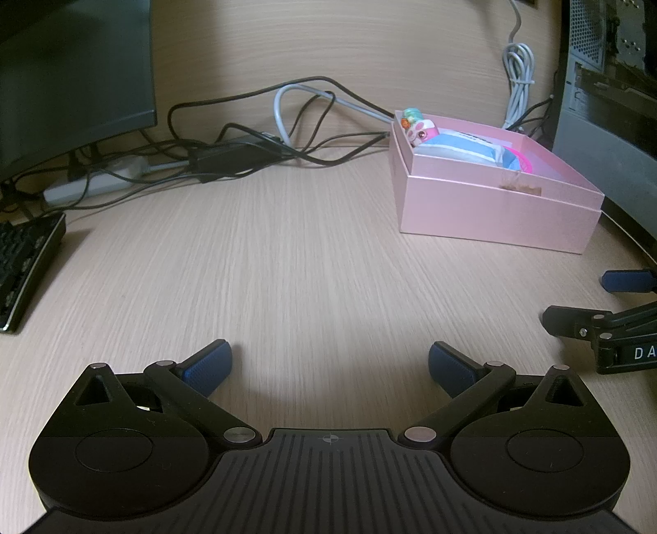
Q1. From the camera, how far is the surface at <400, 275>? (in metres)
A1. Roughly 0.203m.

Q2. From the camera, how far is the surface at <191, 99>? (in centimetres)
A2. About 32.9cm from the camera.

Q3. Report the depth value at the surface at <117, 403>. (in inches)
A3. The camera is 2.4in from the surface at <117, 403>.

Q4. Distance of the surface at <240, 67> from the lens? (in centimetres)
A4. Looks like 31.6cm.

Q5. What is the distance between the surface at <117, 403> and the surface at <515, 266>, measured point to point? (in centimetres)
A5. Around 25.5cm.

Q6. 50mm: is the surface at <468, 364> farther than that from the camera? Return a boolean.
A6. true

